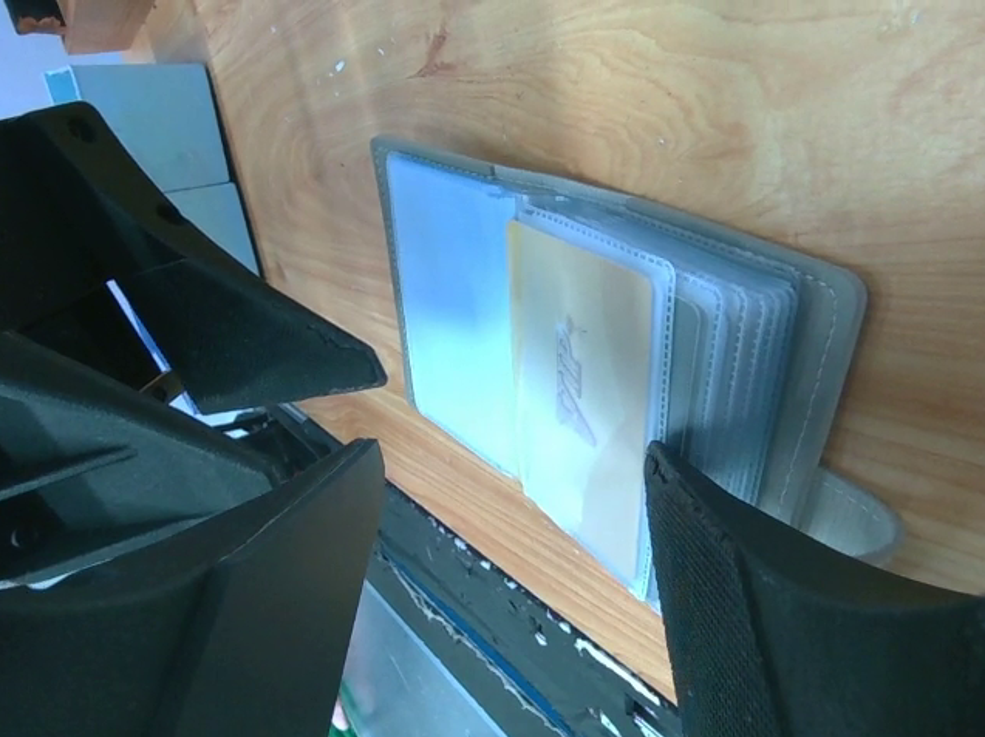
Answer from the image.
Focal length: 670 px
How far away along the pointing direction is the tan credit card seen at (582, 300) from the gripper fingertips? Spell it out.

Three centimetres

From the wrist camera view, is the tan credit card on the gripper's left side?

No

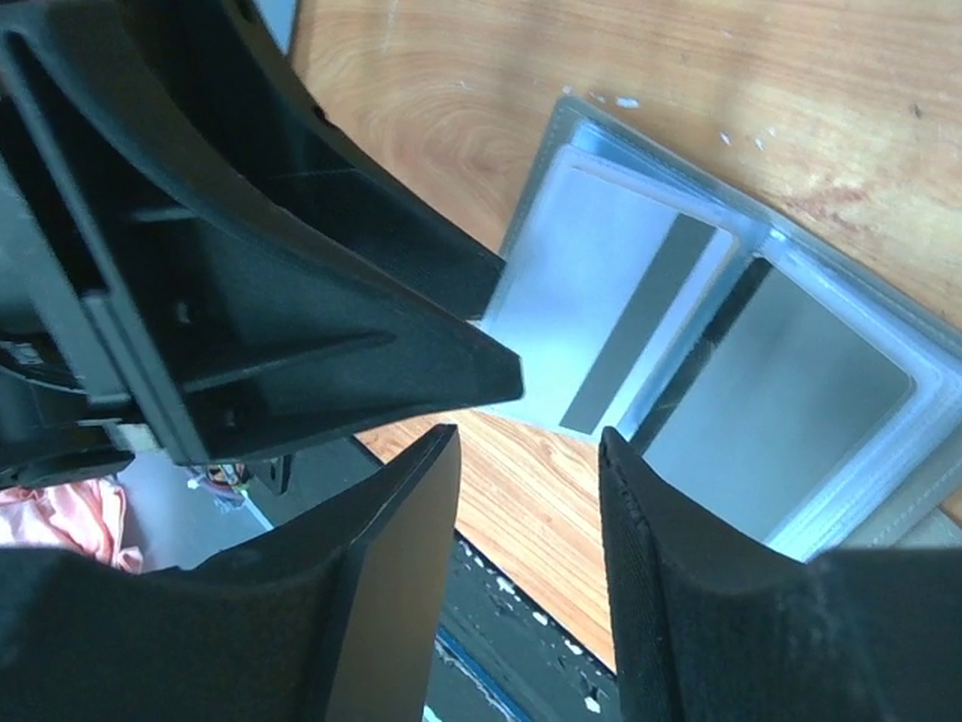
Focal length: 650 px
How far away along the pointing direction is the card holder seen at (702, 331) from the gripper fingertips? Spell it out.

Five centimetres

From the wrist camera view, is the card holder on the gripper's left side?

No

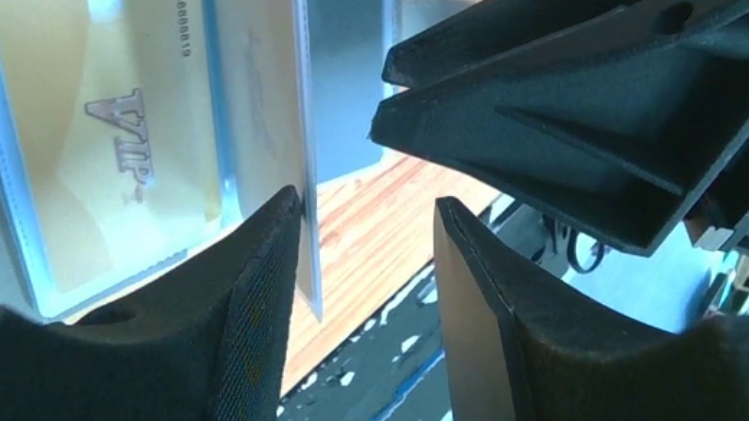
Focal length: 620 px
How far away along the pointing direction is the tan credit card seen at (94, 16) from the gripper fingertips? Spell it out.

Three centimetres

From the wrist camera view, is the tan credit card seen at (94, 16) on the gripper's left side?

Yes

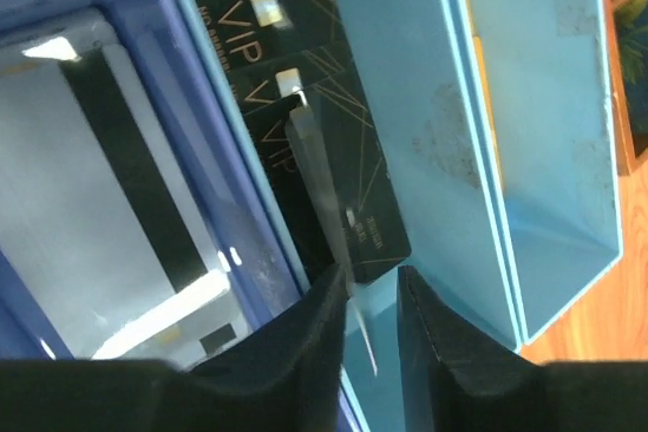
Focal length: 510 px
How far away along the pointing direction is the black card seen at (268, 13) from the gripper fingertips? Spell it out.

Eight centimetres

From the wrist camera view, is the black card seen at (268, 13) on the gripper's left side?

Yes

